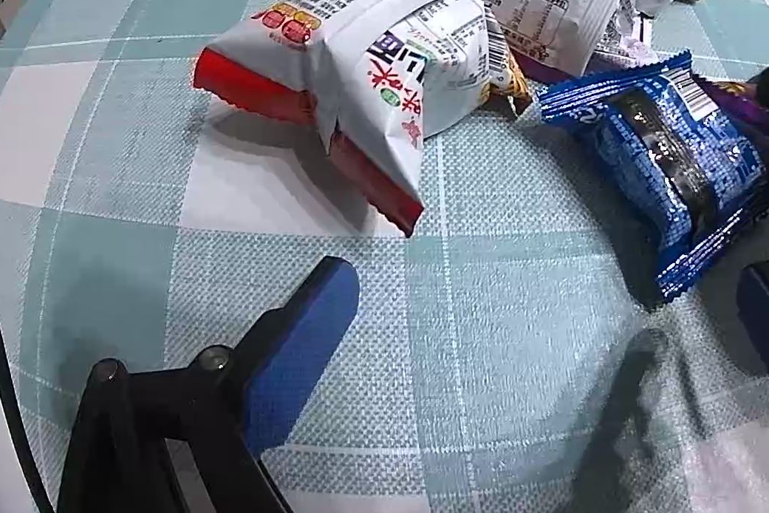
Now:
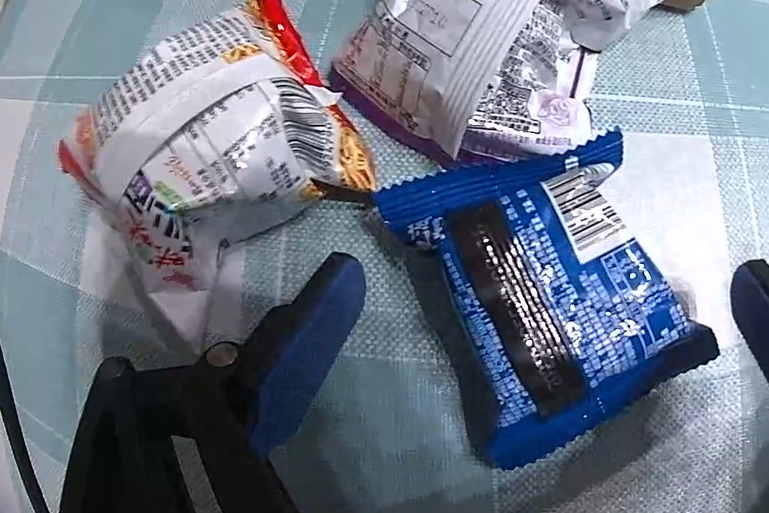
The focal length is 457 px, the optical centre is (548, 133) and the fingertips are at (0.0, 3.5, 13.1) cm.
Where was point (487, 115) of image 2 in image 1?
[601, 46]
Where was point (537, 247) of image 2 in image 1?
[668, 109]
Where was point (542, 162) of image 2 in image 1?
[652, 66]
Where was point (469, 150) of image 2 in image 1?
[593, 68]
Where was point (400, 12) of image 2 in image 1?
out of view
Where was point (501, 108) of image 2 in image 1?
[607, 44]
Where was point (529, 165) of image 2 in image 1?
[645, 68]
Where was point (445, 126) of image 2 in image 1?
[577, 50]
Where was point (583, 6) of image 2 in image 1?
out of view
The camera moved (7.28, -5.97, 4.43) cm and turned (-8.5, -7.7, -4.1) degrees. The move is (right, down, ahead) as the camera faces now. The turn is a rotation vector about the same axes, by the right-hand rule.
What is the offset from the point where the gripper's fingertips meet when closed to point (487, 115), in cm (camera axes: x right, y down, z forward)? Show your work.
Match in image 1: (601, 46)
Lens distortion: small
With the camera's turn undone = (601, 46) rotated by (8.5, 7.7, 4.1) degrees = (677, -24)
Shift in x = 677 − 487 = 190 px
Pixels from centre = 677 − 548 = 129 px
Depth = (focal length × move right − pixels from centre × move ahead) / shift = (457 × 7.28 − 129 × 4.43) / 190 = (3326.96 − 571.47) / 190 = 2755.49 / 190 = 14.5 cm
Right of the camera = (x − centre x) × depth / focal length = (487 − 548) × 14.5 / 457 = -1.9 cm
Down from the camera = (y − centre y) × depth / focal length = (115 − 133) × 14.5 / 457 = -0.6 cm
From the fingertips = (right, down, depth) − fingertips = (-1.9, -0.6, 14.5) − (0.0, 3.5, 13.1) = (-1.9, -4.1, 1.4) cm
Would the fingertips close on that exact spot? no
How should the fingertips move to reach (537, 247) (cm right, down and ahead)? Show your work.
Match in image 1: (668, 109)
Lens distortion: small
With the camera's turn undone = (668, 109) rotated by (8.5, 7.7, 4.1) degrees = (743, 49)
Shift in x = 743 − 537 = 206 px
Pixels from centre = 743 − 548 = 195 px
Depth = (focal length × move right − pixels from centre × move ahead) / shift = (457 × 7.28 − 195 × 4.43) / 206 = (3326.96 − 863.85) / 206 = 2463.11 / 206 = 12.0 cm
Right of the camera = (x − centre x) × depth / focal length = (537 − 548) × 12.0 / 457 = -0.3 cm
Down from the camera = (y − centre y) × depth / focal length = (247 − 133) × 12.0 / 457 = 3.0 cm
From the fingertips = (right, down, depth) − fingertips = (-0.3, 3.0, 12.0) − (0.0, 3.5, 13.1) = (-0.3, -0.5, -1.1) cm
Would the fingertips close on that exact spot? yes
